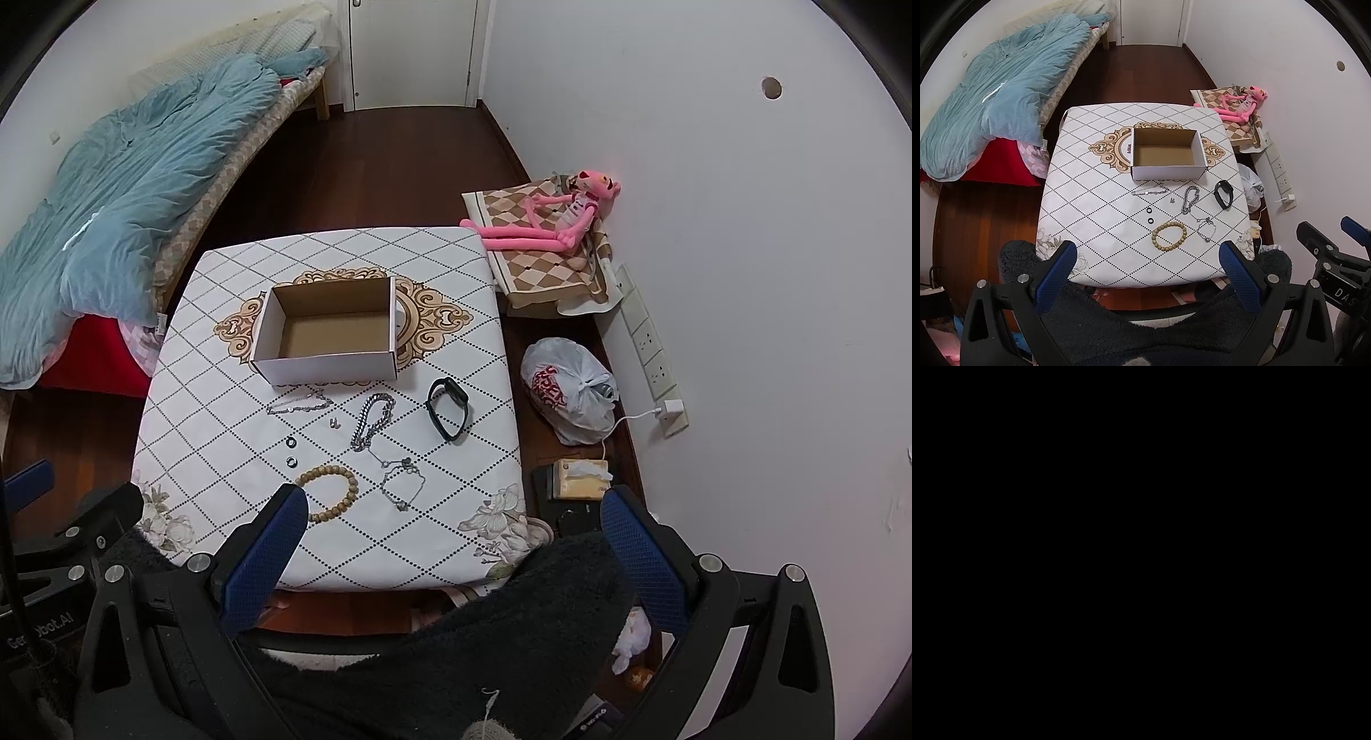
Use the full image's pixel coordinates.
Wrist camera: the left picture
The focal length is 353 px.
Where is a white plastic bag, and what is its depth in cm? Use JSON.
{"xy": [570, 393], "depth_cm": 76.6}
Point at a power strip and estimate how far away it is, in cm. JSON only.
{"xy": [650, 347], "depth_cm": 73.0}
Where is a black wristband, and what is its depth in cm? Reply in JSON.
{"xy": [448, 407], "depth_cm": 44.7}
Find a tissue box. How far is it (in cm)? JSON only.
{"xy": [582, 478], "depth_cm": 76.8}
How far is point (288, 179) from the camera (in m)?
1.400
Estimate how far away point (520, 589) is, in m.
0.318
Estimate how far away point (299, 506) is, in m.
0.101
